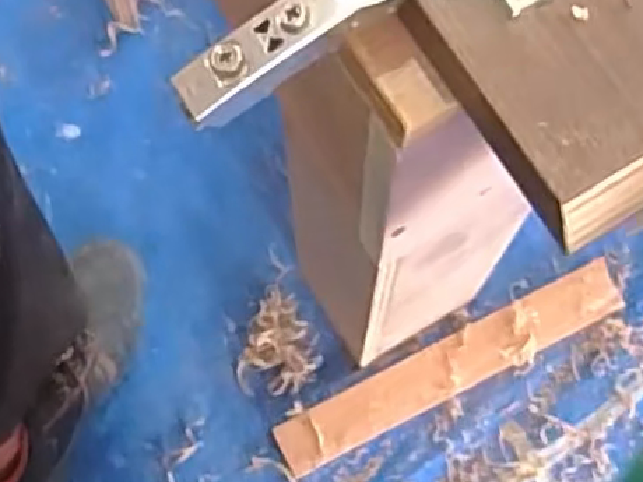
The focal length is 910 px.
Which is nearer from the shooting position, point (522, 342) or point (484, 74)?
point (484, 74)

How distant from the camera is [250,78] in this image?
273 mm

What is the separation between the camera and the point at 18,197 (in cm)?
67.7

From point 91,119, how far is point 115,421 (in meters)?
0.316

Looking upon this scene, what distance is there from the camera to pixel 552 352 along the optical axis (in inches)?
35.47

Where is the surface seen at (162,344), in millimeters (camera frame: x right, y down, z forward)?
(-153, 100, 891)

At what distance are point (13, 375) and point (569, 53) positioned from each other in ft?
1.854

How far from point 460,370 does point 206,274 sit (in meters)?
0.265

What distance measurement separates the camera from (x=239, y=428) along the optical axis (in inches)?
34.26

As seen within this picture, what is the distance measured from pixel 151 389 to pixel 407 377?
245mm

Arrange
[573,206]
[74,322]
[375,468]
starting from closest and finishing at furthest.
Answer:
[573,206] < [74,322] < [375,468]

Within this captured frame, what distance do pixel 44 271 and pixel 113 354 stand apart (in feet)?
0.497

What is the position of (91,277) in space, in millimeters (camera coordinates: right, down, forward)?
(-213, 34, 861)

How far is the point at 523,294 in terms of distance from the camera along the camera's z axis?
0.899 metres

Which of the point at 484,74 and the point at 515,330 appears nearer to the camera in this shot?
the point at 484,74

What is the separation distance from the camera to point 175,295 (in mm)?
900

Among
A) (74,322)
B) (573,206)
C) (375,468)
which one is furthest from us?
(375,468)

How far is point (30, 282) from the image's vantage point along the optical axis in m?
0.688

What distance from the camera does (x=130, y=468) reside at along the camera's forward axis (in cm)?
87.3

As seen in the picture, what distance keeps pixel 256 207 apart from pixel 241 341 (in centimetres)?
13.7

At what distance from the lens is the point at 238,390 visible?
87.9cm

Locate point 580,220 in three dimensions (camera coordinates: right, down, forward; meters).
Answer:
(0.078, -0.006, 0.272)

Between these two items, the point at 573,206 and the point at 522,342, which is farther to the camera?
the point at 522,342
